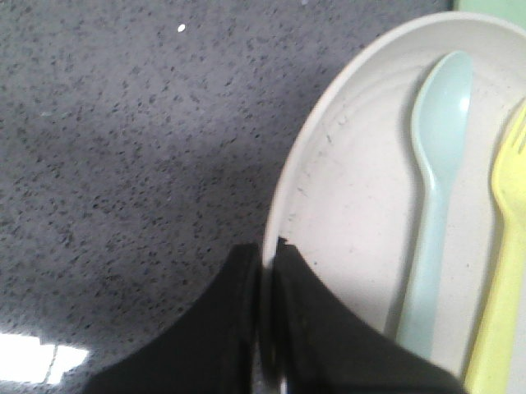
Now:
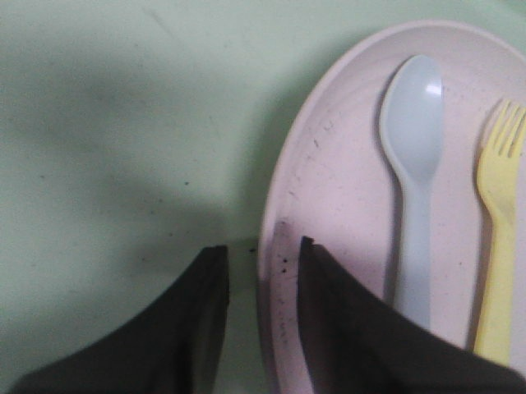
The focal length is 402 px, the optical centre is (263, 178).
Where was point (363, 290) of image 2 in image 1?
on the gripper
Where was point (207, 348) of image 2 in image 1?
on the gripper
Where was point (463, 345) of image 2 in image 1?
out of view
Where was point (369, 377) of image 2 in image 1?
on the gripper
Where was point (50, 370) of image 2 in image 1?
on the gripper
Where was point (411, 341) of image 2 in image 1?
on the gripper
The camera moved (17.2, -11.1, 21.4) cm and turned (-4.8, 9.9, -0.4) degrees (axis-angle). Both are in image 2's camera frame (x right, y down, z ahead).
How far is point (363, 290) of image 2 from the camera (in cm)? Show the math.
Same point in image 1: it moves with the camera, so can't triangulate
Depth by eye ≈ 9.1 cm
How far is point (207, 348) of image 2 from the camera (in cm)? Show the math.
Same point in image 1: it moves with the camera, so can't triangulate
Depth by eye ≈ 9.1 cm
